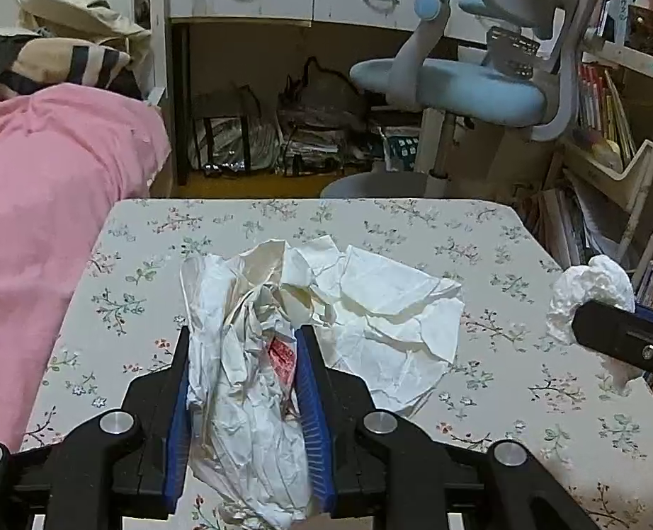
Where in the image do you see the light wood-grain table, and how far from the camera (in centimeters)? Not visible.
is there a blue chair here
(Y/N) Y.
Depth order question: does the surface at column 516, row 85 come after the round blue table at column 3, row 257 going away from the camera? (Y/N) Not in the image.
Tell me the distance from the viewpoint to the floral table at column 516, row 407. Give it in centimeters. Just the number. 29.6
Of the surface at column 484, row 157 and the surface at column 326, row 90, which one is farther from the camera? surface at column 326, row 90
